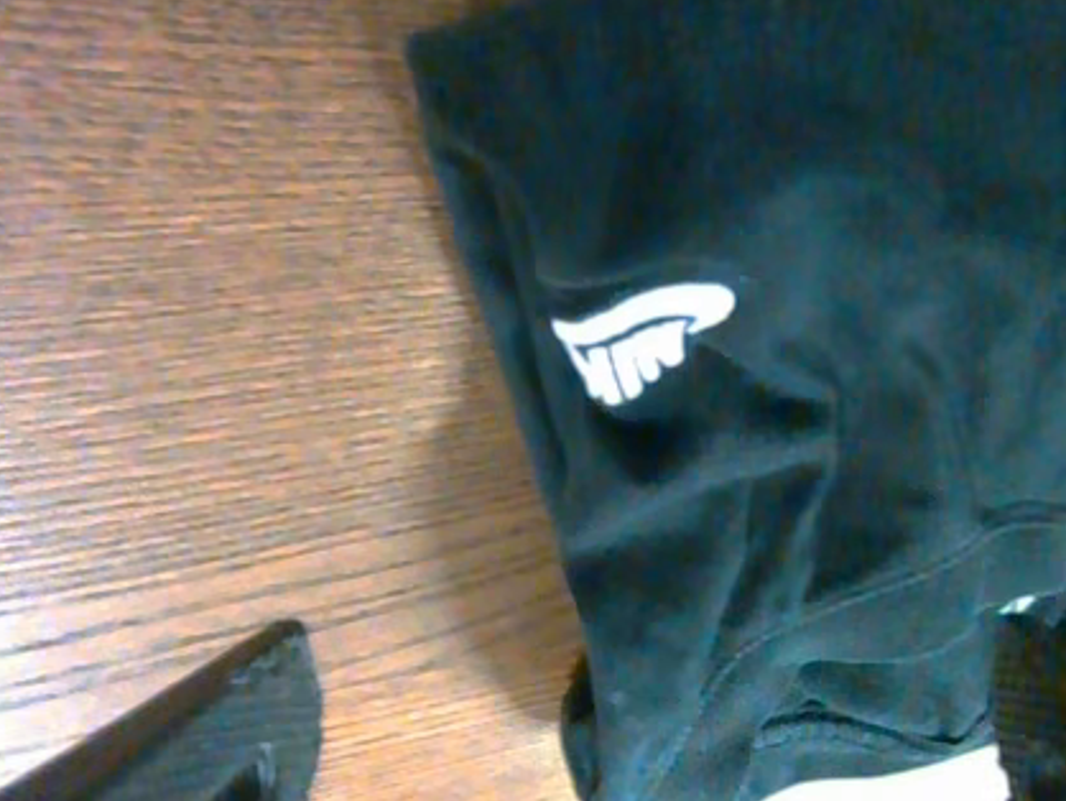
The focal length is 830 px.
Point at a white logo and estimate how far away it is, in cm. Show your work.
Position in the image: (626, 343)
Endpoints: (575, 367), (725, 318)
Apparent size = sqrt((725 - 575)^2 + (367 - 318)^2) = 158 px
Real size ≈ 2.3 cm
Depth = focal length * real size / apparent size = 830 * 2.3 / 158 = 12.1 cm
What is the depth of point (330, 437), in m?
0.141
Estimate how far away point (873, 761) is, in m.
0.195
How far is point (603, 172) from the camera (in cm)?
10.9
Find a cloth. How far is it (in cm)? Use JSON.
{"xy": [876, 167], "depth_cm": 11.9}
